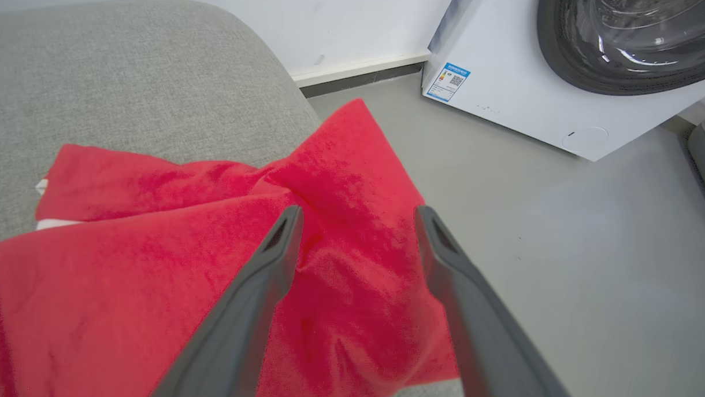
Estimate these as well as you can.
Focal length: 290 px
* **the white washing machine at (505, 91) camera depth:** 0.804 m.
* **nearer to lens (pixel (39, 137) / pixel (149, 48)):** Pixel (39, 137).
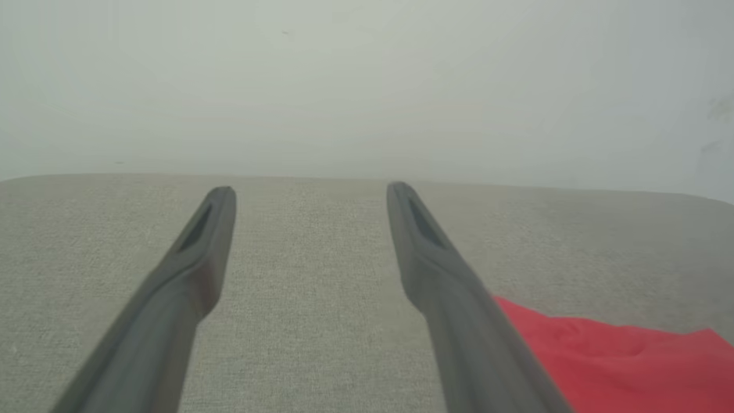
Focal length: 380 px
* **the wall at (333, 16) camera depth:** 0.544 m.
* **nearer to lens (pixel (306, 389) / pixel (14, 40)):** Pixel (306, 389).
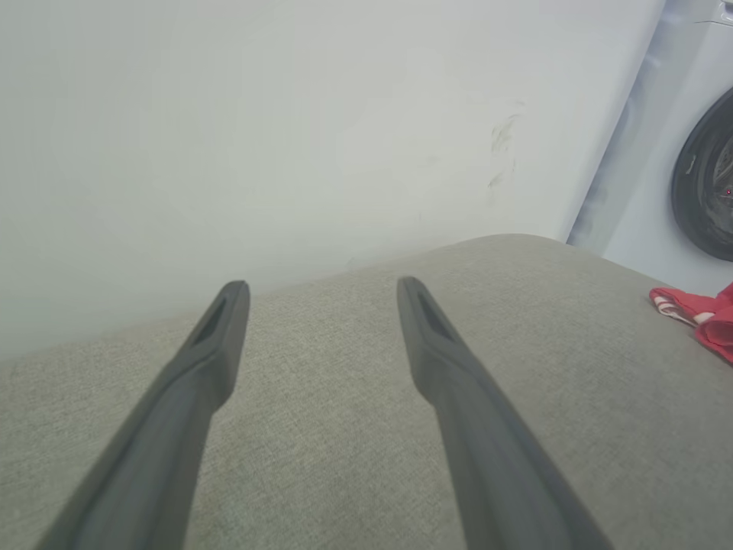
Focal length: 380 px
* **pixel (351, 190) camera depth:** 0.534 m.
* **nearer to lens (pixel (217, 463) / pixel (182, 58)):** Pixel (217, 463).
